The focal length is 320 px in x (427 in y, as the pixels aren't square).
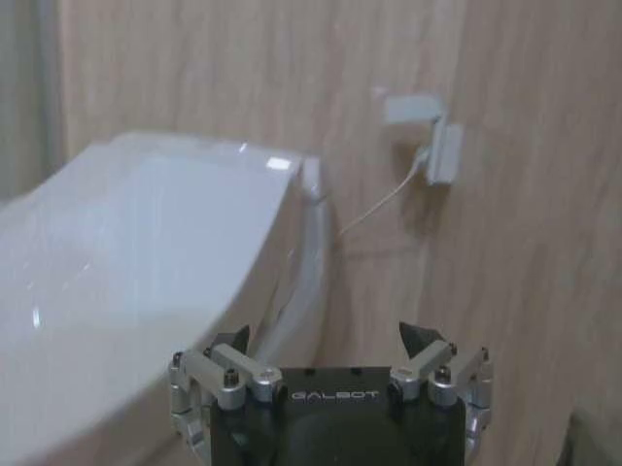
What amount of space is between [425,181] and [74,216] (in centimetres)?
65.2

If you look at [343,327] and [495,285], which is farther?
[343,327]

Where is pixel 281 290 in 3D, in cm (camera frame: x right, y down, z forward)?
(-5.2, 6.6, 50.8)

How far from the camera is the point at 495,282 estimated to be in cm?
41.7

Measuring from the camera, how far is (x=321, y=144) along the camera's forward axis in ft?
2.499

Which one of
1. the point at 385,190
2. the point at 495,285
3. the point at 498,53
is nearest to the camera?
the point at 495,285

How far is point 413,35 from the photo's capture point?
2.306 feet

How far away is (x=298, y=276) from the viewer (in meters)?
0.586

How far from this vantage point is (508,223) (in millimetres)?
400

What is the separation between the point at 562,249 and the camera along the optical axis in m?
0.301

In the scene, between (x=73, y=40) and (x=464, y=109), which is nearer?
(x=464, y=109)

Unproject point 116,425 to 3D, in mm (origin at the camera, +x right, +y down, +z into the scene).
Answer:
(-153, 110, 241)

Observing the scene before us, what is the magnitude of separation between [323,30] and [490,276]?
55.0cm

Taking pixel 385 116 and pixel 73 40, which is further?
pixel 73 40

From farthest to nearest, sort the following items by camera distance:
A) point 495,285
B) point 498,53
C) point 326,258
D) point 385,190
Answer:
point 385,190 → point 326,258 → point 498,53 → point 495,285

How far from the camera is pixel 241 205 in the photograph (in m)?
0.450

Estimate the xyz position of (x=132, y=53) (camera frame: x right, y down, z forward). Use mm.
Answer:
(-465, -350, 804)

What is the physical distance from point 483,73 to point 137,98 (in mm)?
804

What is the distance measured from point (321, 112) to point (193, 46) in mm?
347

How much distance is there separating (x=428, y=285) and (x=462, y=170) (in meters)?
0.215

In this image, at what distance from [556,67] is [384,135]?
409 mm

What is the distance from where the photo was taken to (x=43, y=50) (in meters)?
0.826

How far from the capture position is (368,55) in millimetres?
723
